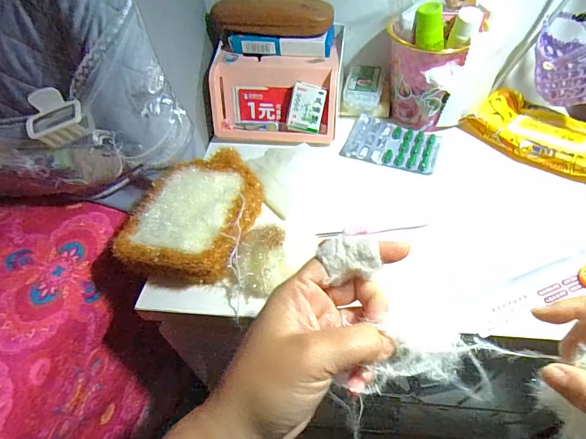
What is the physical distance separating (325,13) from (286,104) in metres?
0.123

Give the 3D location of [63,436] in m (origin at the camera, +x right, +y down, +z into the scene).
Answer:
(-0.225, 0.214, 0.392)

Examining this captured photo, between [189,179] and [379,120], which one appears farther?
[379,120]

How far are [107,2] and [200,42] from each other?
183 millimetres

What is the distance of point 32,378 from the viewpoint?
35.5cm

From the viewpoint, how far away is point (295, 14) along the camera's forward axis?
48.0 cm

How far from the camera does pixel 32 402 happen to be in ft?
1.153

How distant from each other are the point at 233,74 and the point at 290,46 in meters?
0.084

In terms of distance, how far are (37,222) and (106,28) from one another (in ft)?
0.760

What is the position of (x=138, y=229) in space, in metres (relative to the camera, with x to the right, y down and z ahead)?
(-0.152, 0.010, 0.389)

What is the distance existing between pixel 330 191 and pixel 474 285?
0.629 ft

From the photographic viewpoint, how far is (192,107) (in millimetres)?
469

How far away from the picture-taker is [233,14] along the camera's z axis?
49.5 centimetres

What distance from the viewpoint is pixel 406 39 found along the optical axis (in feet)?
1.434

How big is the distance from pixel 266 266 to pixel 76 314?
0.206 meters

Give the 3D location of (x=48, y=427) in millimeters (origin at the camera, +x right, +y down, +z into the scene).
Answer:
(-224, 193, 370)

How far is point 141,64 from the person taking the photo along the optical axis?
364 millimetres

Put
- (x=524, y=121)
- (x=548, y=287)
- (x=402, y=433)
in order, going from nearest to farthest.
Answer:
(x=548, y=287), (x=524, y=121), (x=402, y=433)

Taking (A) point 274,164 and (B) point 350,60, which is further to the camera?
(B) point 350,60

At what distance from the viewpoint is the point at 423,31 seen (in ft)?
1.347

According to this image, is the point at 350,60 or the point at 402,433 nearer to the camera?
the point at 350,60

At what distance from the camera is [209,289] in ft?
1.236

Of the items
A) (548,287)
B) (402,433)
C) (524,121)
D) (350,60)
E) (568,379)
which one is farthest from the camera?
(402,433)
